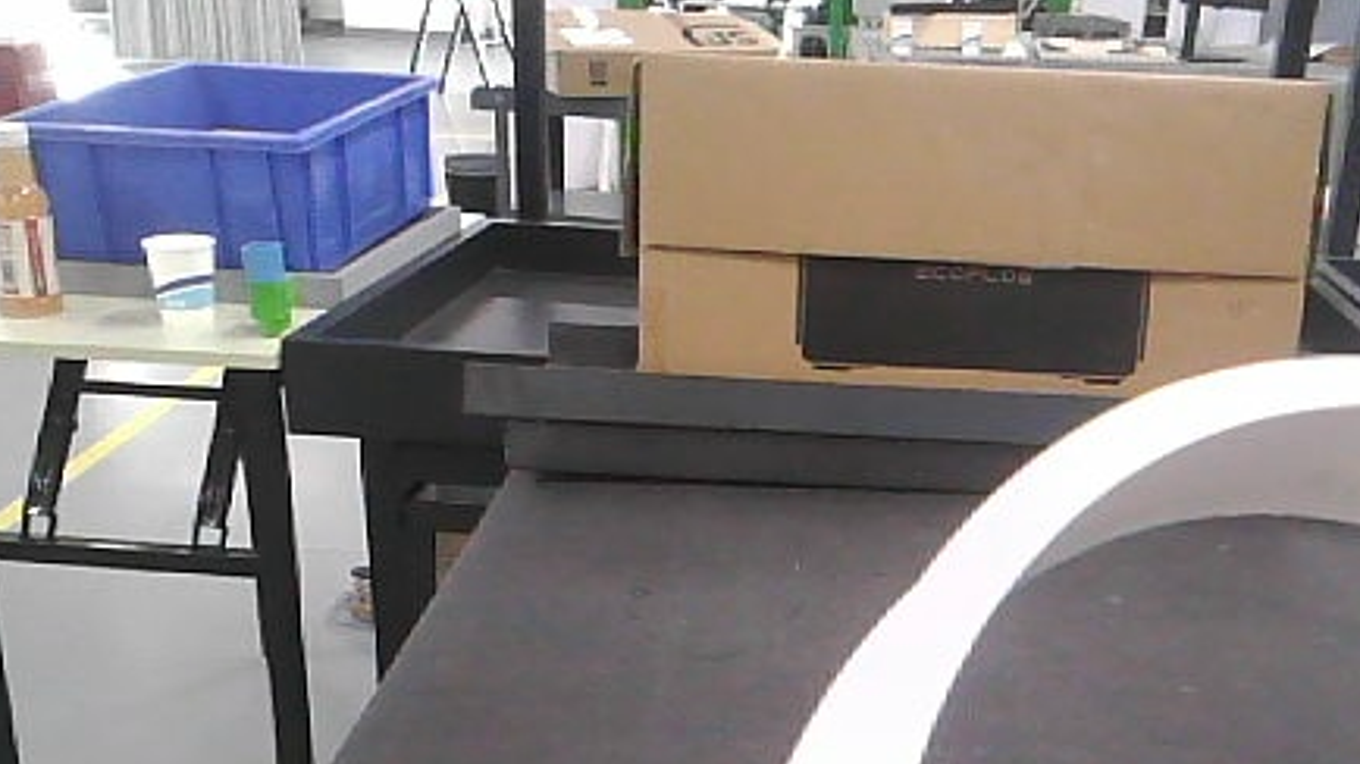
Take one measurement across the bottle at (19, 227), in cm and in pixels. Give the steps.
Actual size ≈ 19.8 cm
Endpoints: (8, 119), (28, 315)
Size in pixels = √((28 - 8)² + (315 - 119)²) = 197 px
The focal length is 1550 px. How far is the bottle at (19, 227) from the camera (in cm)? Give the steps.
Depth = focal length × actual size / size in pixels = 1550 × 19.8 / 197 = 155.8 cm
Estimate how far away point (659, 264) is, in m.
1.087
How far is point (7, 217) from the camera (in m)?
1.592
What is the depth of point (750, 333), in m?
1.100
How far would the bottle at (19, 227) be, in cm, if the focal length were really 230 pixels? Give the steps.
Depth = focal length × actual size / size in pixels = 230 × 19.8 / 197 = 23.1 cm
